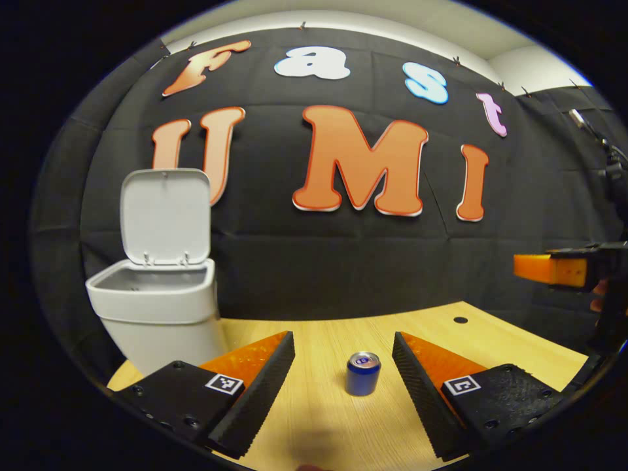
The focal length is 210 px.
### which is nearer, point 300,360 or point 440,210
point 300,360

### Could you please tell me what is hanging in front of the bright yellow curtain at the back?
The backdrop is actually black rather than yellow, and large decorative letters are hanging on it.

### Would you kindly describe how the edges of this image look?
The edges are dark and curved, as is typical of a fisheye lens.

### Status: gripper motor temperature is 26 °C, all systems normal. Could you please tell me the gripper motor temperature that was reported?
The reported gripper motor temperature is 26 °C.

### How much distance separates the camera from the blue pop can near 362,374 in m?
0.281

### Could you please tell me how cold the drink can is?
Sorry, I can't tell from a photo.

